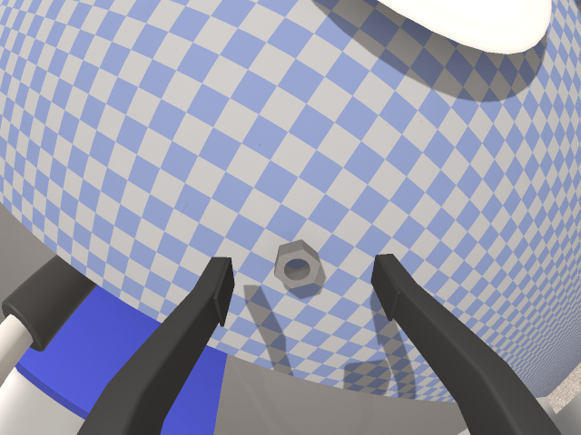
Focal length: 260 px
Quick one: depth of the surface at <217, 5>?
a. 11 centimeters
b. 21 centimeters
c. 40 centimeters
a. 11 centimeters
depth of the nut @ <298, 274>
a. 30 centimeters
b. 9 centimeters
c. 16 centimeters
c. 16 centimeters
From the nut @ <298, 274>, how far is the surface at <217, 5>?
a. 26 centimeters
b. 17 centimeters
b. 17 centimeters
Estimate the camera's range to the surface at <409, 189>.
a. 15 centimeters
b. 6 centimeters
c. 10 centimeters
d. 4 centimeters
a. 15 centimeters
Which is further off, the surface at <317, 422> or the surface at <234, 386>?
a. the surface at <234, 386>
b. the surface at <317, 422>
b. the surface at <317, 422>
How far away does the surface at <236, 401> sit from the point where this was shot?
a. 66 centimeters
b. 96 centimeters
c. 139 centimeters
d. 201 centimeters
c. 139 centimeters
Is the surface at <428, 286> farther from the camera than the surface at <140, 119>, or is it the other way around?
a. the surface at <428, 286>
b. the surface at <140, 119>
a. the surface at <428, 286>
